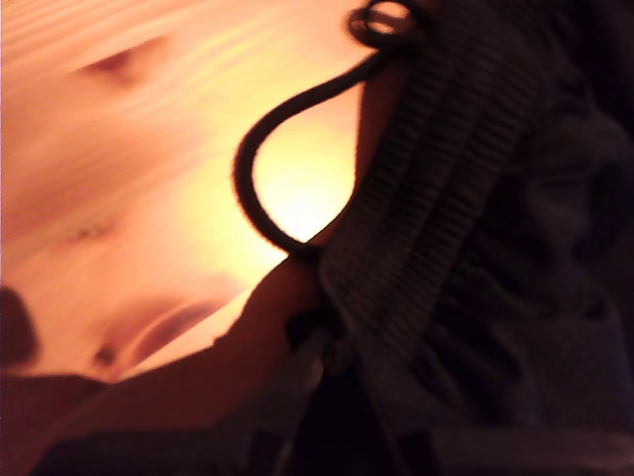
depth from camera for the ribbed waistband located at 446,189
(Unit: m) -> 0.192 metres from the camera.
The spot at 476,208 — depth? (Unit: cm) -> Maybe 19.7 centimetres.
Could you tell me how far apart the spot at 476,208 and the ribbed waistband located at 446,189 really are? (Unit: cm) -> They're about 1.7 centimetres apart.
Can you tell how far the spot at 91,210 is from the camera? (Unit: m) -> Depth: 0.147 metres.
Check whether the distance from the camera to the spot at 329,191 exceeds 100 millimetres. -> yes
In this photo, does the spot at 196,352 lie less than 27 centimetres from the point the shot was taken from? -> yes
